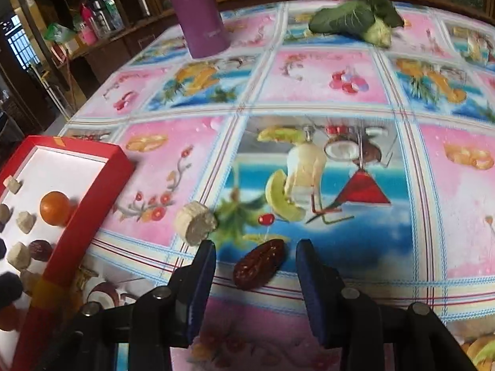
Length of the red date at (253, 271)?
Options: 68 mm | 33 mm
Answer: 33 mm
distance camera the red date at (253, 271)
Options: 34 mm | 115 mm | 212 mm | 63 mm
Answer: 115 mm
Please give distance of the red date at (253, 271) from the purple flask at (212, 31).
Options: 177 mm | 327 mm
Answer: 327 mm
